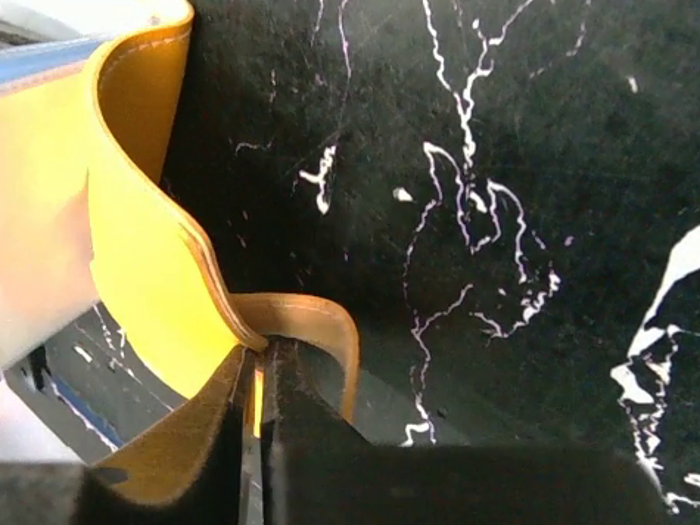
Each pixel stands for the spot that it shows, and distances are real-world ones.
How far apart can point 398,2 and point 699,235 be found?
5.7cm

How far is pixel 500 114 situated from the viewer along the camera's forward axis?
10.4 centimetres

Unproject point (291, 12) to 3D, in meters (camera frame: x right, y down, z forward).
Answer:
(-0.011, -0.046, 0.119)

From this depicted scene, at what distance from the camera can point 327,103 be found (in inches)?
4.86

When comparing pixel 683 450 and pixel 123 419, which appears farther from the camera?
pixel 123 419

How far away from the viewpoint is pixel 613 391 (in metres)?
0.115

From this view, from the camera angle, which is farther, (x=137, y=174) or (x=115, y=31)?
(x=115, y=31)

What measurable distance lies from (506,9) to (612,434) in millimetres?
76

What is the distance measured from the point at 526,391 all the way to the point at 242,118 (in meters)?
0.082

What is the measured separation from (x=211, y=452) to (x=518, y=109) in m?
0.068

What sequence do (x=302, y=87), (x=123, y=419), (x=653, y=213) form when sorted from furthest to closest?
(x=123, y=419), (x=302, y=87), (x=653, y=213)

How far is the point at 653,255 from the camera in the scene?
0.327 feet

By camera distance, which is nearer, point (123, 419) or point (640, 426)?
point (640, 426)

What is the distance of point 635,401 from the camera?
0.113 m

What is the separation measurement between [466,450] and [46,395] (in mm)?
349

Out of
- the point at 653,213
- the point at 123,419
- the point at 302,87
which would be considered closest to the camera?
the point at 653,213

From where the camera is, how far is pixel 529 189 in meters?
0.107

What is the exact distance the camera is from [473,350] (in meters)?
0.130

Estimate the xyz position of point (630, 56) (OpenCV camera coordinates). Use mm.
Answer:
(37, -27, 89)

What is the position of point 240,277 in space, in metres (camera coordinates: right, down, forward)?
(-0.029, 0.004, 0.168)

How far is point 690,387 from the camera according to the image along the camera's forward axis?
0.346 ft

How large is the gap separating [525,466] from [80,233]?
0.436 ft

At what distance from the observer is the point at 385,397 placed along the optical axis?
0.154 metres
